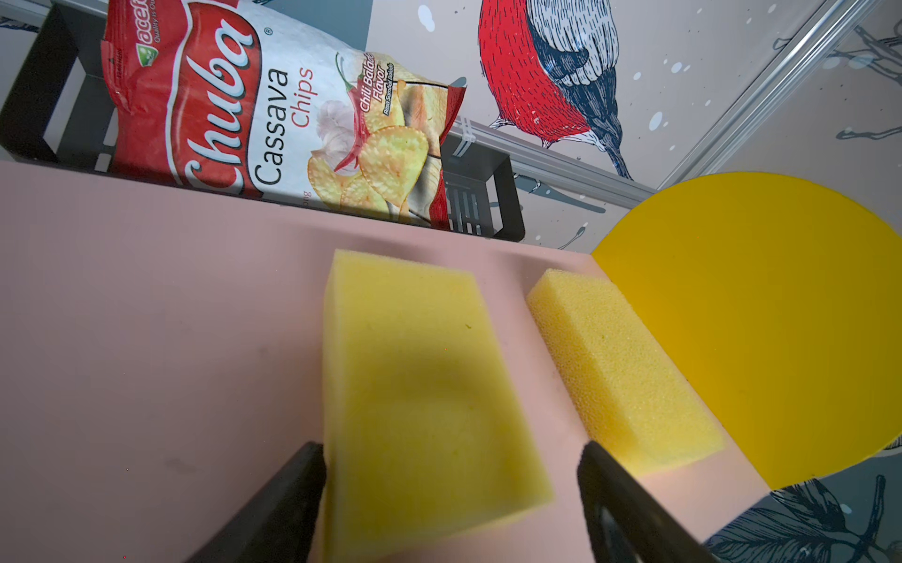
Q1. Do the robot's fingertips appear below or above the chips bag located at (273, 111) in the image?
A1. Below

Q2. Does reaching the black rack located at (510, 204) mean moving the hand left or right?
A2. Right

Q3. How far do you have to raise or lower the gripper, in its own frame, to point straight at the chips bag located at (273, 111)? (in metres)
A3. Up by 0.083 metres

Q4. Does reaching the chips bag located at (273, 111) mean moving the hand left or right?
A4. Left

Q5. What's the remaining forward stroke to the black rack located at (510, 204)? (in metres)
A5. 0.324 metres

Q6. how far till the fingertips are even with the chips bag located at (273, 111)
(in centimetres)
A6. 22.2 centimetres

